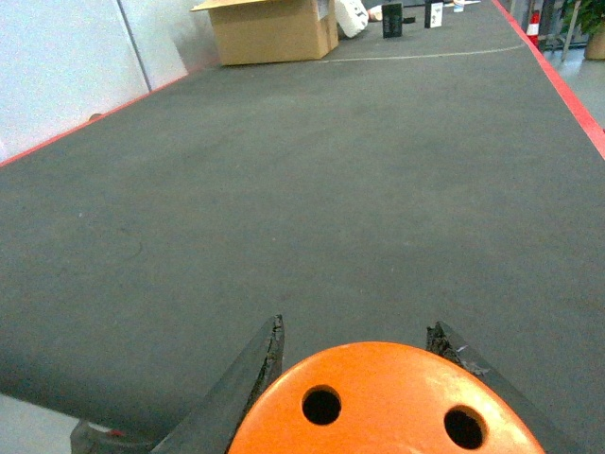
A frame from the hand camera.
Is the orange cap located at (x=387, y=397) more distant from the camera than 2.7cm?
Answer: Yes.
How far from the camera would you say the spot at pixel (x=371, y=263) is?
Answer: Approx. 45.0cm.
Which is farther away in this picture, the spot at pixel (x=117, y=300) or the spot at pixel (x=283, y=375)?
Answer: The spot at pixel (x=117, y=300).
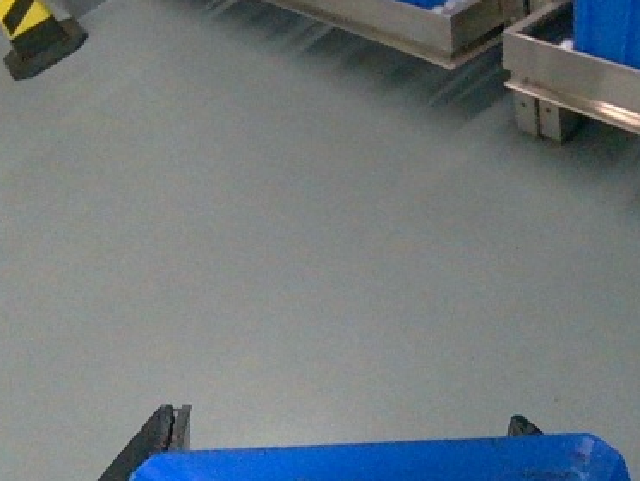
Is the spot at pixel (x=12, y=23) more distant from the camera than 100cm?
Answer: Yes.
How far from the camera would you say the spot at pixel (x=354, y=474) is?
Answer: Approx. 6.4cm.
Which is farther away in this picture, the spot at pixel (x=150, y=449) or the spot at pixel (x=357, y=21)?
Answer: The spot at pixel (x=357, y=21).
